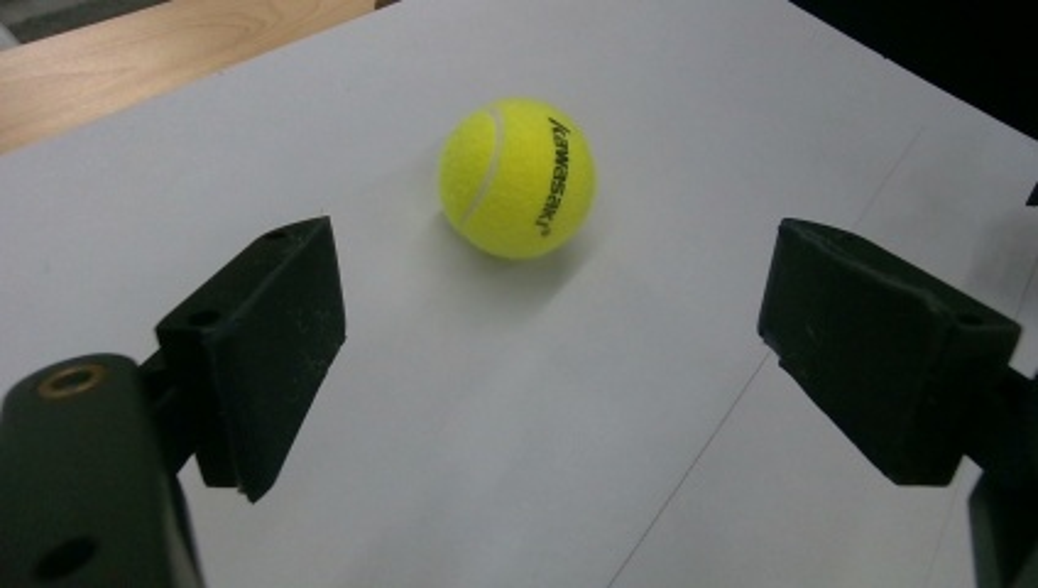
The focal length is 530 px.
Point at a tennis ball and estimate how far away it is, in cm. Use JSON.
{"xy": [517, 165], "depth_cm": 19.7}
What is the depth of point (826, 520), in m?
0.206
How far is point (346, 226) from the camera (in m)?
0.241
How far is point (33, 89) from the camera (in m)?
0.281
